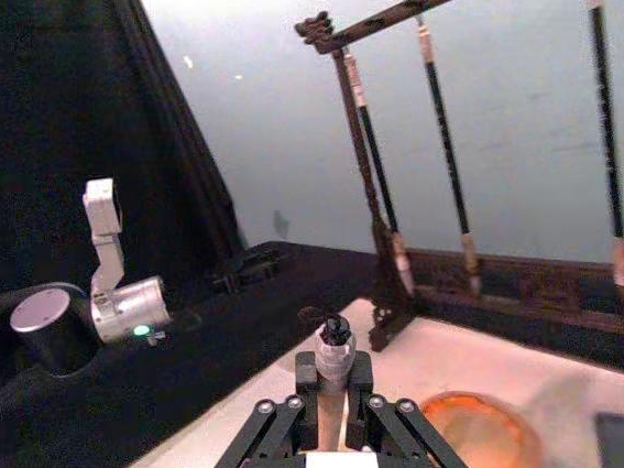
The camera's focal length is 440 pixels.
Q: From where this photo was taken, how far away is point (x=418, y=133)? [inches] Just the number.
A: 23.5
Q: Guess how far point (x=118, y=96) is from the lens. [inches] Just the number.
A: 39.0
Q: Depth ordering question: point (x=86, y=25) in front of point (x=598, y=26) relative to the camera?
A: No
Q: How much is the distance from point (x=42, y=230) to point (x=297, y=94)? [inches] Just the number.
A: 23.8
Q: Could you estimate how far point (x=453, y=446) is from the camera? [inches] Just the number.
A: 13.3
